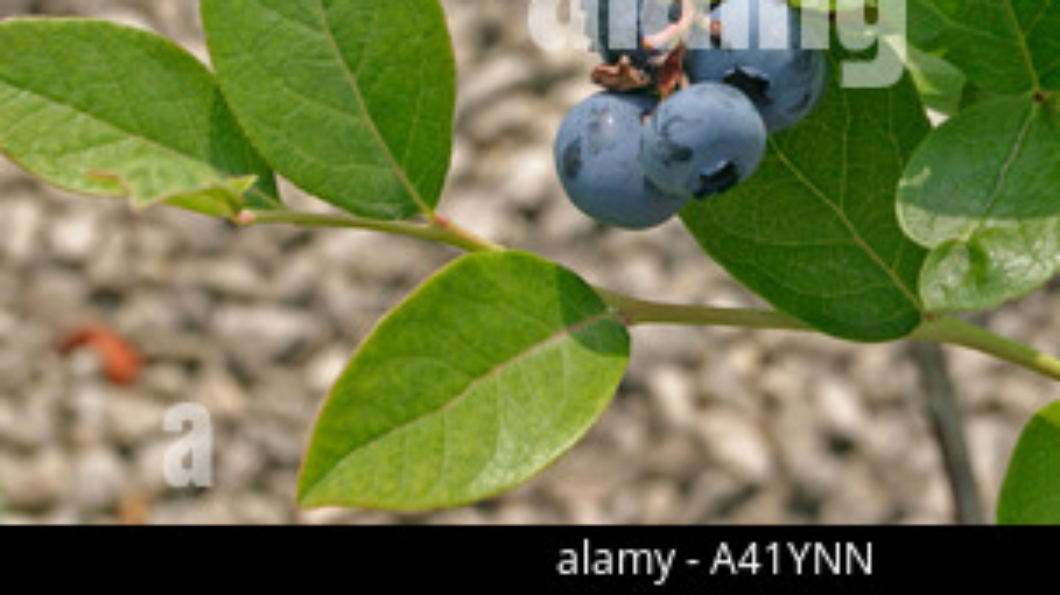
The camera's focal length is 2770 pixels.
Query: What's your best estimate of how long the blueberry at (764, 61) is?
Result: 0.6 inches
Query: What's the straight distance from the cluster of blueberries at (662, 5) over to the blueberry at (764, 61)?
Result: 0.5 inches
Query: I'm curious how long the ripe blueberry at (610, 162) is.
Result: 0.6 inches
